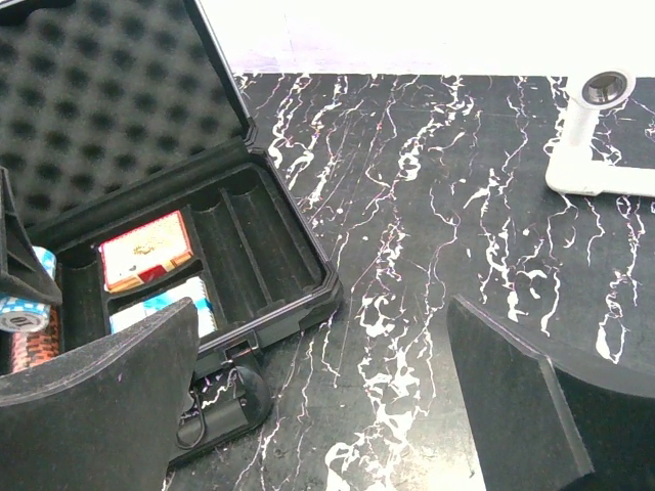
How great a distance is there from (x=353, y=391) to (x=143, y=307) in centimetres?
20.9

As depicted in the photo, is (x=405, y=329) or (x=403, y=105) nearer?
(x=405, y=329)

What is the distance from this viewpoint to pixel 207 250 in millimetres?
466

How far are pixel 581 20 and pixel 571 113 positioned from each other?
0.728 ft

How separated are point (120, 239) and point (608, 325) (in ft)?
1.55

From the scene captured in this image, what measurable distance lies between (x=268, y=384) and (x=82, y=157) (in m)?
0.32

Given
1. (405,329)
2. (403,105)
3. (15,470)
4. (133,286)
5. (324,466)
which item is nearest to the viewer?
(15,470)

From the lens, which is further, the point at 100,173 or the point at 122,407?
the point at 100,173

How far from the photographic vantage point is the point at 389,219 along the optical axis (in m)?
0.47

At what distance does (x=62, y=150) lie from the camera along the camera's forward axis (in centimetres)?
47.7

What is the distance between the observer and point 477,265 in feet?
1.36

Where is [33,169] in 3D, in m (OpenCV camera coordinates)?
(-0.316, -0.082, 0.474)

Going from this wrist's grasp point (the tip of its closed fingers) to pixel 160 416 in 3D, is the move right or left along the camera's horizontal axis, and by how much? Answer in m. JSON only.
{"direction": "left", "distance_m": 0.042}

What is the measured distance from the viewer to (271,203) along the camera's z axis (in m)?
0.48

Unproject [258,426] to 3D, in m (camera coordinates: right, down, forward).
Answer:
(-0.056, 0.146, 0.355)

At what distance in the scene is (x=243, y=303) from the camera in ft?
1.40

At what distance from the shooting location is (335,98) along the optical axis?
0.61 metres

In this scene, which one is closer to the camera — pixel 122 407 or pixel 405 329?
pixel 122 407

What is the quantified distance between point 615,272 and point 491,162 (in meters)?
0.17

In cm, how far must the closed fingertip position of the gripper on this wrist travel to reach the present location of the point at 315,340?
25.8

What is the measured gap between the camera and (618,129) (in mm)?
483

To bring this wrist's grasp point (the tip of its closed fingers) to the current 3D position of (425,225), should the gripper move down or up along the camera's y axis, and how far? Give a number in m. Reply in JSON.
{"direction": "up", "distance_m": 0.041}

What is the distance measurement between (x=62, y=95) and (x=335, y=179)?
30.4cm

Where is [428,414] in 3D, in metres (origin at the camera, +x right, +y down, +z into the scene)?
(0.078, 0.132, 0.342)

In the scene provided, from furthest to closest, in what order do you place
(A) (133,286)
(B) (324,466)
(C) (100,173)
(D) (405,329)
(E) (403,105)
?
(E) (403,105), (C) (100,173), (A) (133,286), (D) (405,329), (B) (324,466)

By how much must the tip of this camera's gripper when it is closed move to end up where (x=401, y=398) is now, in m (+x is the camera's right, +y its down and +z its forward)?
(0.061, 0.102, 0.205)

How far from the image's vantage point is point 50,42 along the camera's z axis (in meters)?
0.45
